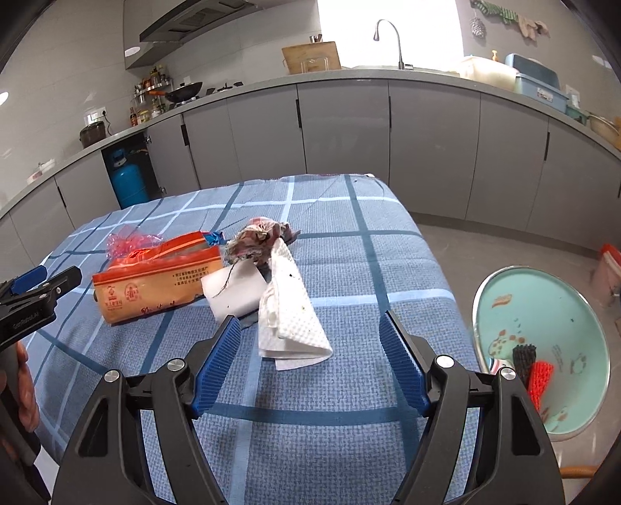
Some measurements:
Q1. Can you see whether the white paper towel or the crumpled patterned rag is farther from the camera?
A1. The crumpled patterned rag

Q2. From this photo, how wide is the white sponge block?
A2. 0.053 meters

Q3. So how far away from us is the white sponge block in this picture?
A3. 0.194 meters

